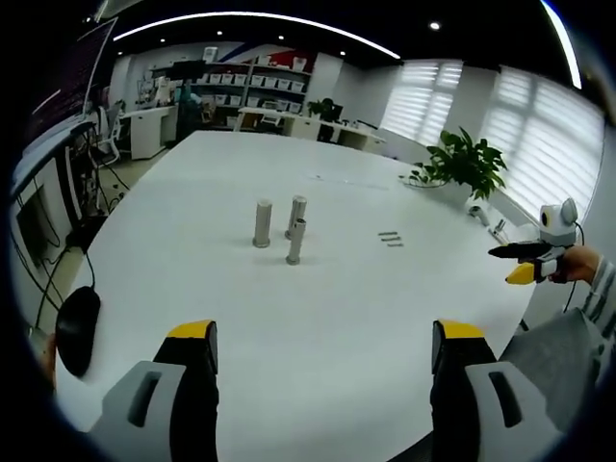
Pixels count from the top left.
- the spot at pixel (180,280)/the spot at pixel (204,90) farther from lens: The spot at pixel (204,90)
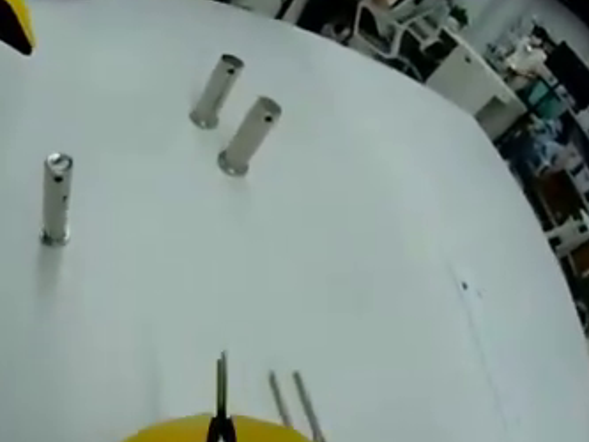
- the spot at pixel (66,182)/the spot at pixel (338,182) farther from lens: The spot at pixel (338,182)
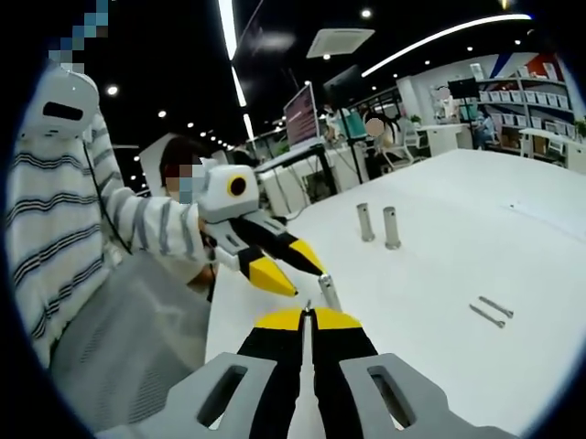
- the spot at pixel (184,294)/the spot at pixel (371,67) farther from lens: The spot at pixel (371,67)
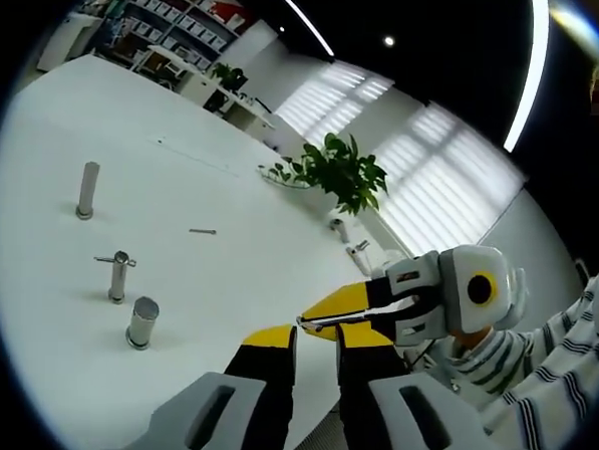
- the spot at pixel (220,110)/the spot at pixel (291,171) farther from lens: The spot at pixel (220,110)
